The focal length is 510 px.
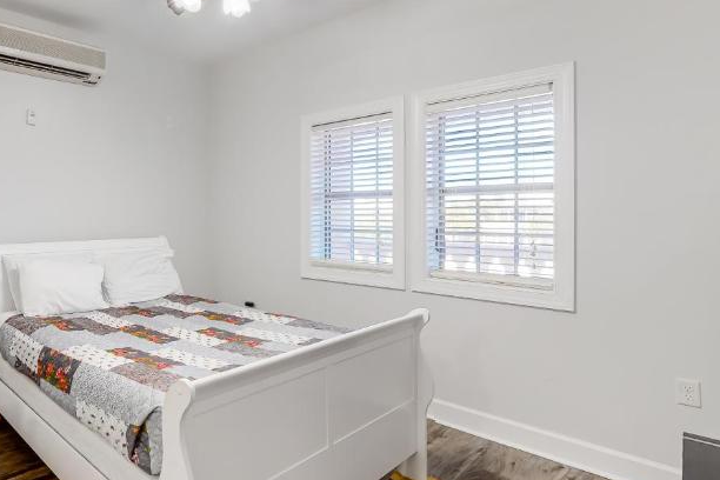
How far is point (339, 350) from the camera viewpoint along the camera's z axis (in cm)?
190

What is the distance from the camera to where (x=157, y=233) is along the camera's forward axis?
12.7 ft

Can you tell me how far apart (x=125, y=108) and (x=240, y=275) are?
1.60 m

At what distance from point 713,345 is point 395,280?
1530 mm

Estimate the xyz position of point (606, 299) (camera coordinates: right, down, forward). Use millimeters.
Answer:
(1105, 263, 2558)

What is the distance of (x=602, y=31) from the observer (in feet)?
8.17

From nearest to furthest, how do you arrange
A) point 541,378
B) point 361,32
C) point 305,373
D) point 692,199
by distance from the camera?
1. point 305,373
2. point 692,199
3. point 541,378
4. point 361,32

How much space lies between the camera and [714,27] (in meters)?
2.26

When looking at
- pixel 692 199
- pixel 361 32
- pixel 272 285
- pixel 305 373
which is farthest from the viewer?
pixel 272 285

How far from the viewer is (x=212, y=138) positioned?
168 inches

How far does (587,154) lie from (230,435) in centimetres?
205

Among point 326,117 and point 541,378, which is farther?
point 326,117

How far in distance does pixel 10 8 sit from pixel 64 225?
56.6 inches

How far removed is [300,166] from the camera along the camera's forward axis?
368 cm

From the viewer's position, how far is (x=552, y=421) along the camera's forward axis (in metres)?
2.75

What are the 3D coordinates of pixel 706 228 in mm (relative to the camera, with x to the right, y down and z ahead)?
(1390, -57, 2318)

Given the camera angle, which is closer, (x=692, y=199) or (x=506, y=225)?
(x=692, y=199)

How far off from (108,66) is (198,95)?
0.84 metres

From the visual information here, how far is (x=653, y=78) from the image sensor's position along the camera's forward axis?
7.83 ft

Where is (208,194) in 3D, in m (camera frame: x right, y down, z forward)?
(-1.35, -0.40, 4.29)

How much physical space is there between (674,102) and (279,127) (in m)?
2.43

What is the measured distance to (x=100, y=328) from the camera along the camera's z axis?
8.32ft
